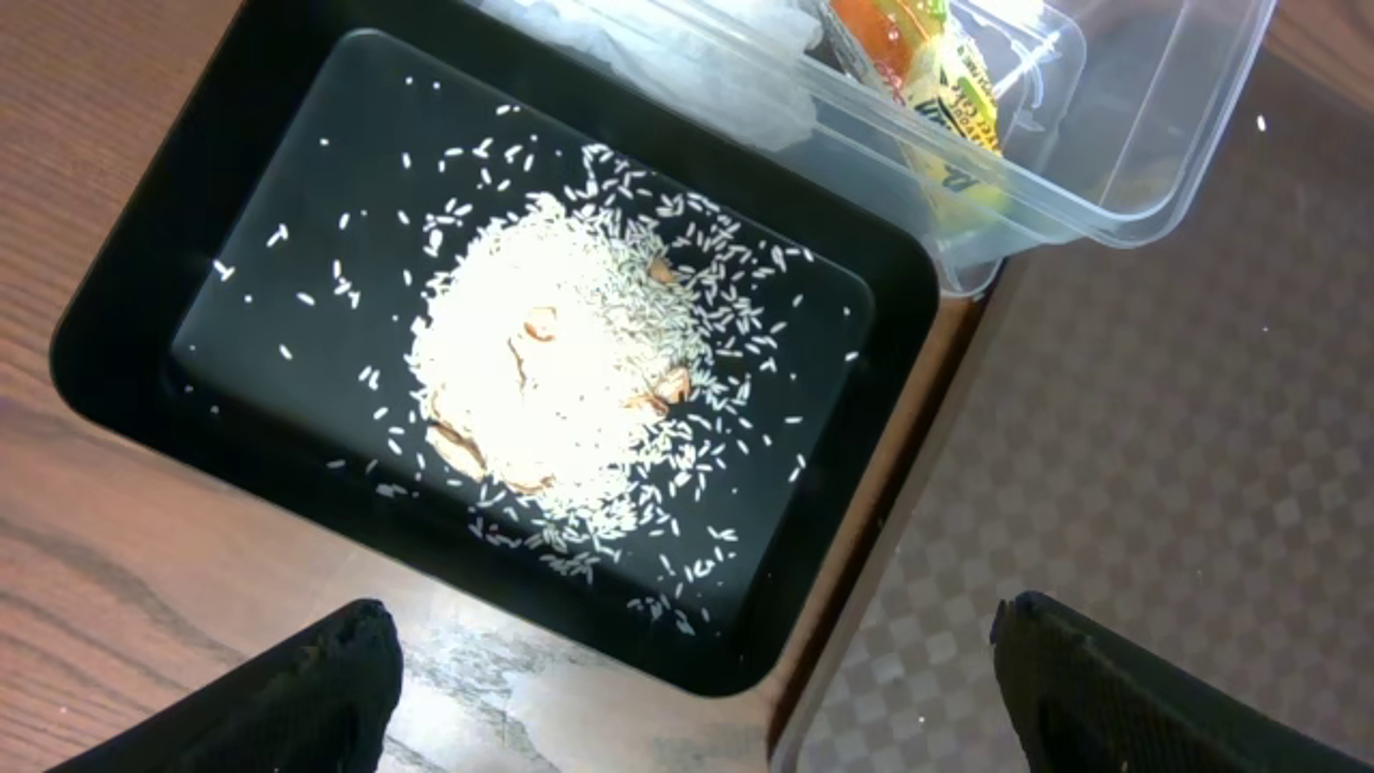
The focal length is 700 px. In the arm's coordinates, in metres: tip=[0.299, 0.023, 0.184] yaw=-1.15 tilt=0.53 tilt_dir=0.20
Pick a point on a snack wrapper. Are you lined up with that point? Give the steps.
Snack wrapper: at (924, 67)
Going straight down, the gripper lands at: (628, 499)
Gap right in the image: about 0.121 m
Gap up in the image: about 0.182 m
Image right, in the arm's axes = (cos(yaw), sin(yaw)) = (cos(-1.15), sin(-1.15)) = (0.408, -0.913)
Image up, in the arm's axes = (-sin(yaw), cos(yaw)) = (0.913, 0.408)
Move = gap right * image right + gap up * image up = 0.121 * (0.408, -0.913) + 0.182 * (0.913, 0.408) = (0.216, -0.036) m
New position = tip + move = (0.299, 0.023) + (0.216, -0.036) = (0.515, -0.013) m
Distance to move = sqrt(0.216^2 + (-0.036)^2) = 0.219 m
Lined up (within 0.02 m)? 0.219 >= 0.02, so no
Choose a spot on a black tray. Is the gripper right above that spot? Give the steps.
Black tray: at (217, 282)
Going straight down, the gripper lands at: (628, 499)
Gap right in the image: about -0.162 m
Gap up in the image: about 0.084 m
Image right, in the arm's axes = (cos(yaw), sin(yaw)) = (cos(-1.15), sin(-1.15)) = (0.408, -0.913)
Image up, in the arm's axes = (-sin(yaw), cos(yaw)) = (0.913, 0.408)
Move = gap right * image right + gap up * image up = -0.162 * (0.408, -0.913) + 0.084 * (0.913, 0.408) = (0.011, 0.182) m
New position = tip + move = (0.299, 0.023) + (0.011, 0.182) = (0.310, 0.205) m
Distance to move = sqrt(0.011^2 + 0.182^2) = 0.182 m
Lined up (within 0.02 m)? 0.182 >= 0.02, so no
